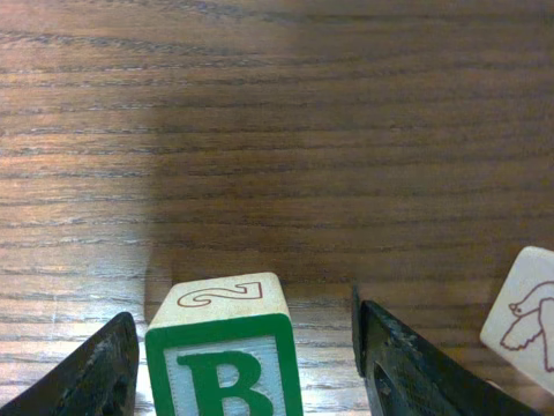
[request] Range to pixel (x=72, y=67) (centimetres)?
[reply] The depth is 9.5 centimetres.
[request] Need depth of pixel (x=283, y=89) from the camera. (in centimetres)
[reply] The camera is 10.1 centimetres from pixel (x=283, y=89).
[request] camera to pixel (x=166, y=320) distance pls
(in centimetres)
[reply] Close to 7.7 centimetres.
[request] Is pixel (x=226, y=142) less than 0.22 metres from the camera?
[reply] Yes
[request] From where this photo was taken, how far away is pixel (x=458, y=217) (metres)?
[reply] Around 0.109 metres.
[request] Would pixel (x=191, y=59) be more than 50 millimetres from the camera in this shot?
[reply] Yes
